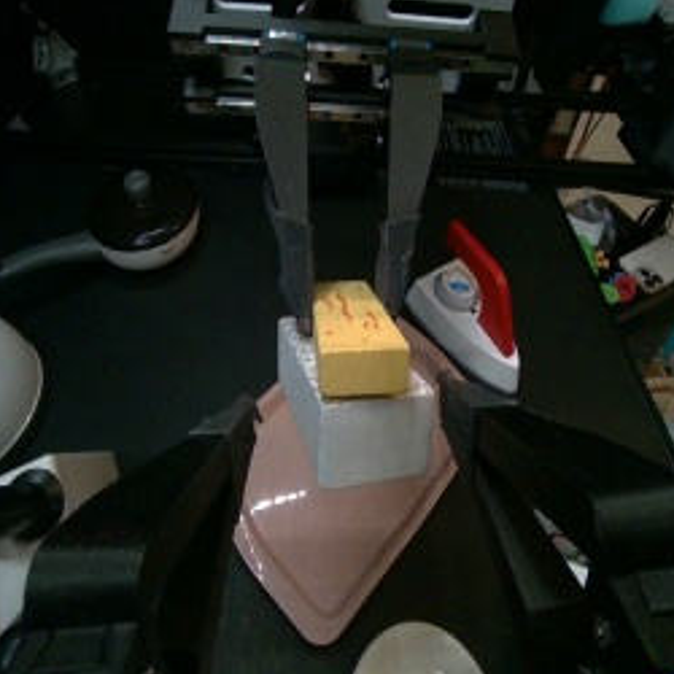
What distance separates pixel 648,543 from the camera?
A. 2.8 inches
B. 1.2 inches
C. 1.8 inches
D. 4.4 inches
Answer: A. 2.8 inches
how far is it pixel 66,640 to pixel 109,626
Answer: 0.3 inches
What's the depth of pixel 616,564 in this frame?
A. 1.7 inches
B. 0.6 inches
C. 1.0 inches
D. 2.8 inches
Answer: D. 2.8 inches
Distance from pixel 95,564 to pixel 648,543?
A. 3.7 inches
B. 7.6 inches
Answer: A. 3.7 inches
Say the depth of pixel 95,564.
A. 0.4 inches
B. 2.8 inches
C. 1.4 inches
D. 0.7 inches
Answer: B. 2.8 inches
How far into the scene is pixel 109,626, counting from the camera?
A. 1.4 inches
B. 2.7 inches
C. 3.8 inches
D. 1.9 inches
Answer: B. 2.7 inches
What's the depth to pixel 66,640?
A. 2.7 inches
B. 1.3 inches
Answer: A. 2.7 inches
